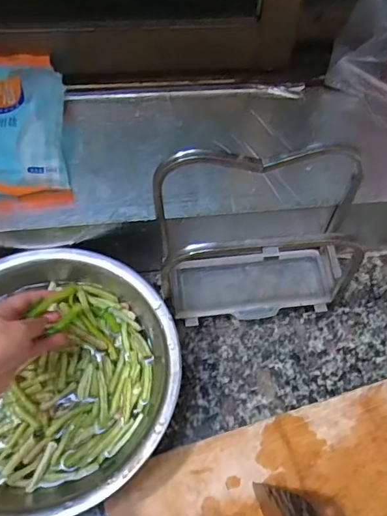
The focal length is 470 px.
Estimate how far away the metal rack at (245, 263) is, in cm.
52.4
